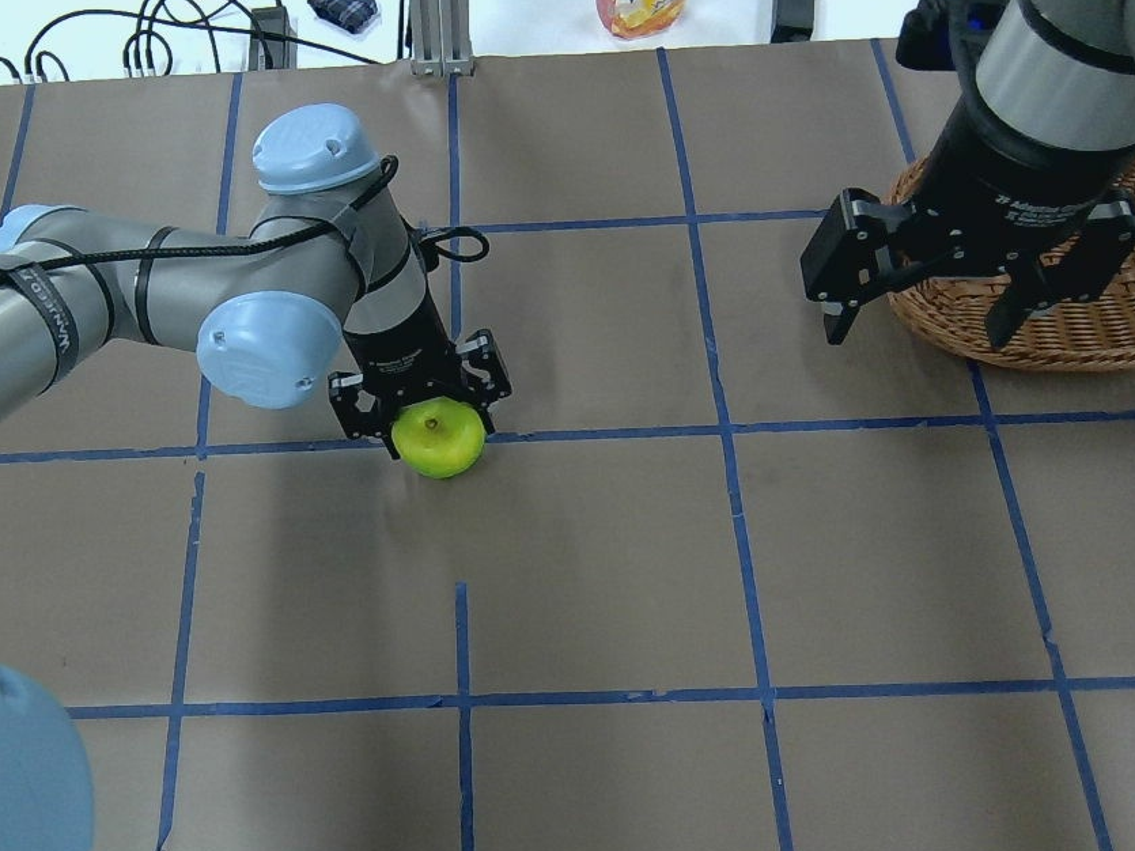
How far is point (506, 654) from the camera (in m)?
0.80
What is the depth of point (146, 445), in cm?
90.2
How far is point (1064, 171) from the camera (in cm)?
40.2
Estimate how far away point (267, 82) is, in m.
1.09
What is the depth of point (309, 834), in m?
0.75
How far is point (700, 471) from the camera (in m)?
0.86
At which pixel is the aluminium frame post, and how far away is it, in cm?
(439, 16), 99.5 cm
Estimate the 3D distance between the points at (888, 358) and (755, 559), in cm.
24.7
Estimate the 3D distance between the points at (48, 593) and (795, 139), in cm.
87.0
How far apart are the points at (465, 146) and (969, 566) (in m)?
0.64
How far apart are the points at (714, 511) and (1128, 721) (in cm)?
35.3
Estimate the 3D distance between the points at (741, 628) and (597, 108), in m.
0.58
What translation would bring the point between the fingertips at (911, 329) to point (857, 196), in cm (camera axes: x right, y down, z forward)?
-6.8, -5.6, -8.2
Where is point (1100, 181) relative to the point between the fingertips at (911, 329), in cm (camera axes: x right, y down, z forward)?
0.2, -4.2, -15.6
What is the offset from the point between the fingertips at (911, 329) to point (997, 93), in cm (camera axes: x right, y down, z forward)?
-4.7, -7.6, -16.5
